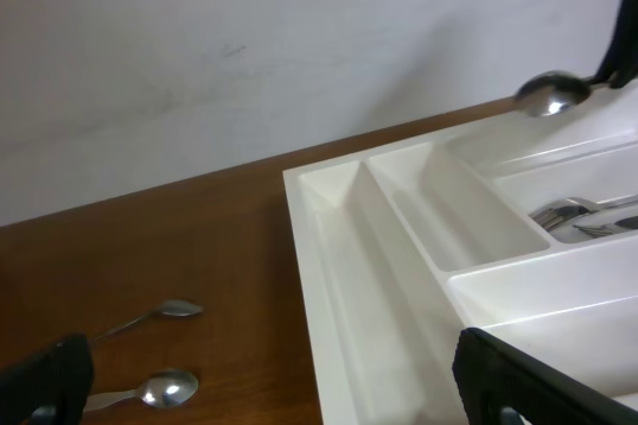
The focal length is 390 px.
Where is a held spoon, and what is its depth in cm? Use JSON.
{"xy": [552, 93], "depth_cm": 33.0}
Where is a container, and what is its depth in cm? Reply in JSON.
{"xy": [370, 261], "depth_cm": 36.5}
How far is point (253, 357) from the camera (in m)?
0.298
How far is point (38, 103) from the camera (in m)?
0.550
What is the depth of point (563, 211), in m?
0.342
